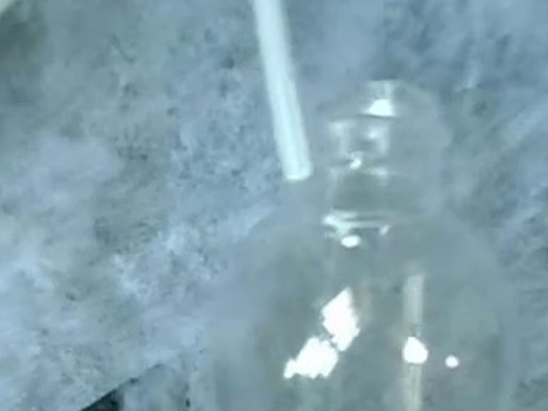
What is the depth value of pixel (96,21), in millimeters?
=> That's 105 millimetres.
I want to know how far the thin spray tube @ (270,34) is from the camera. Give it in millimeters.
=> It's 107 millimetres away.
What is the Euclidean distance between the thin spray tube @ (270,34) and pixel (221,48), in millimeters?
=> Roughly 7 millimetres.
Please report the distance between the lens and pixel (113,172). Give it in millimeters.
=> I'd say 114 millimetres.
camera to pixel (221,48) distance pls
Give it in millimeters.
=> I'd say 108 millimetres.
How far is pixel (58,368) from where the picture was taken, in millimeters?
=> 128 millimetres.
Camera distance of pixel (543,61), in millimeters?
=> It's about 111 millimetres away.
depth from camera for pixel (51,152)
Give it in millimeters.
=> 112 millimetres, roughly.
